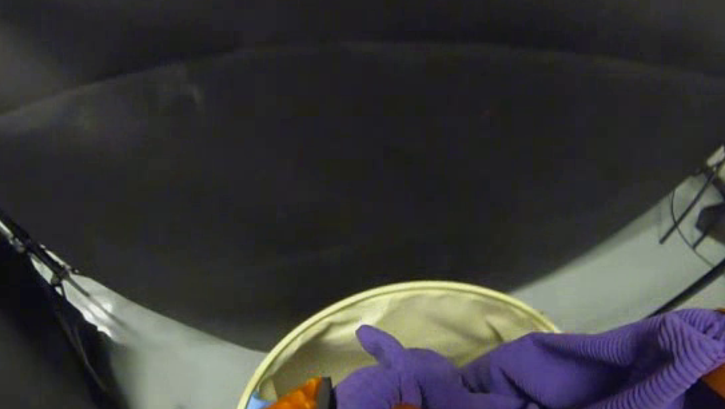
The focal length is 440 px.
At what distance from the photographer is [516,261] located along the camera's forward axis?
711mm

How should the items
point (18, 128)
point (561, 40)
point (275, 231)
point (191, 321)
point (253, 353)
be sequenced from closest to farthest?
point (18, 128)
point (561, 40)
point (275, 231)
point (191, 321)
point (253, 353)

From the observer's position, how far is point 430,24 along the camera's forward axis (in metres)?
0.352

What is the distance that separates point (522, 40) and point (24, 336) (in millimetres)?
737

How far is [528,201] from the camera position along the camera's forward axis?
1.841 feet

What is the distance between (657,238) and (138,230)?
1139 millimetres

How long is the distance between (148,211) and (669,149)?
72.7 cm

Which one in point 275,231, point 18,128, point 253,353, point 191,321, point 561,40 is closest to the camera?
point 18,128

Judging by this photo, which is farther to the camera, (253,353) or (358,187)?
(253,353)

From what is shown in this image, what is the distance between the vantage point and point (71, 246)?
1.356 ft

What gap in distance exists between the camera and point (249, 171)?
40.8 centimetres

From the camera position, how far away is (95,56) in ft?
0.972

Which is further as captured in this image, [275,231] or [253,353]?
[253,353]

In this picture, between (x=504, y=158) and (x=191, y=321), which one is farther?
(x=191, y=321)

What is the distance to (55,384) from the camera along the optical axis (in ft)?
1.504

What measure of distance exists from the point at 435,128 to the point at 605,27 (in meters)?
0.228

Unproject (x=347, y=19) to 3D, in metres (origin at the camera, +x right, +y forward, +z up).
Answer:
(-0.011, 0.335, 0.180)

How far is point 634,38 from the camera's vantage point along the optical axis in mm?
355

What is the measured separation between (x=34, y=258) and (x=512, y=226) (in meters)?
0.750

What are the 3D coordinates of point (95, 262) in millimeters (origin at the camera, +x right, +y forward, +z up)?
(-322, 441, -82)

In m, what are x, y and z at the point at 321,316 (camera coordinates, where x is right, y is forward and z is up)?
(-0.035, 0.351, -0.108)

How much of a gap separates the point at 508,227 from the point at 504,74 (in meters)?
0.292

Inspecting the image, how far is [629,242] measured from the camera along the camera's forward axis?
3.020 ft
